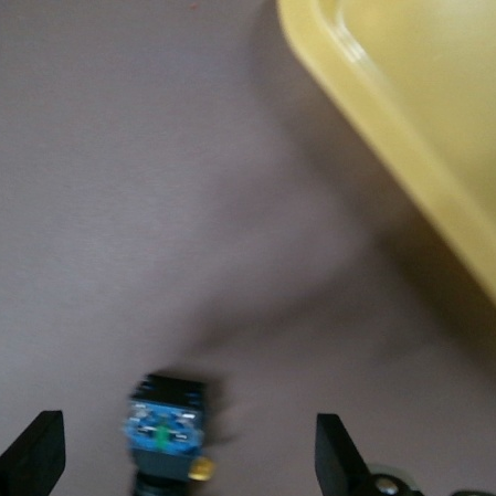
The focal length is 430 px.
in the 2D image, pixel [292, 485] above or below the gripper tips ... below
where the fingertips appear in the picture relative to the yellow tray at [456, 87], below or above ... below
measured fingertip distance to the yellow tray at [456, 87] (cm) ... 18
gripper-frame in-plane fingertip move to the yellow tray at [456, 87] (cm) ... right: 11 / up: 13
